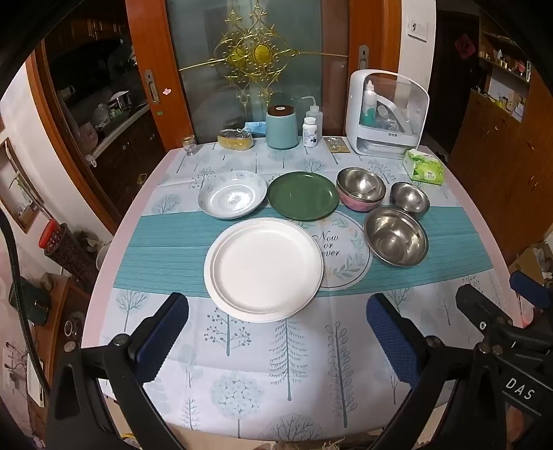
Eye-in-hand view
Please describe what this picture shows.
A table with a tree-patterned cover holds plates, metal bowls and various household items in front of sliding doors, with dark robotic arms visible at the edges.
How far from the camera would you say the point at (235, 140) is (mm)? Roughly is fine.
674 millimeters
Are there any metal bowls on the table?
Yes, there are.
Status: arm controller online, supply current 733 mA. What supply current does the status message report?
The reported supply current is 733 mA.
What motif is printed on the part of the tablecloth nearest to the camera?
Trees.
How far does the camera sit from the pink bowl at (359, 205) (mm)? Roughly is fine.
446 millimeters
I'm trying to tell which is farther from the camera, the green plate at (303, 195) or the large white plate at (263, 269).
the green plate
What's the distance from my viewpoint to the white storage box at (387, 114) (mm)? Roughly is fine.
504 millimeters
